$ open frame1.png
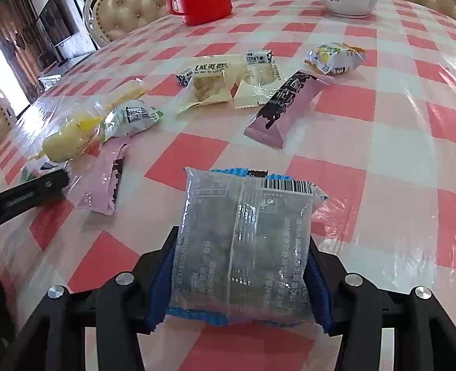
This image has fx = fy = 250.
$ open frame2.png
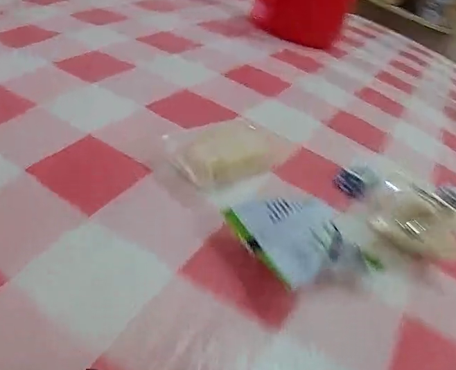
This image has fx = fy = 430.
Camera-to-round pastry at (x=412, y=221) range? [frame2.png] 0.253 m
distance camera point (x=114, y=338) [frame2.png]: 0.164 m
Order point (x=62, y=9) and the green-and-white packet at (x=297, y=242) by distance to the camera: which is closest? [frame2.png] the green-and-white packet at (x=297, y=242)
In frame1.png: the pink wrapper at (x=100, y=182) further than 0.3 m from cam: no
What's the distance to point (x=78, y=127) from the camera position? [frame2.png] 0.281 m
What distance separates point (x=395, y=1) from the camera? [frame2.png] 1.176 m
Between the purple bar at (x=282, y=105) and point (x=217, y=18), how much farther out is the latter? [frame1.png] 0.324 m
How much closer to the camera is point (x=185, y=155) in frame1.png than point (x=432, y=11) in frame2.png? 0.969 m
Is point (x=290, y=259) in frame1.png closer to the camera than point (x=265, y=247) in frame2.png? yes
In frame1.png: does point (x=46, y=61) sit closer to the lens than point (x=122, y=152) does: no
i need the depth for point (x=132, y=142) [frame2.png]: 0.281 m
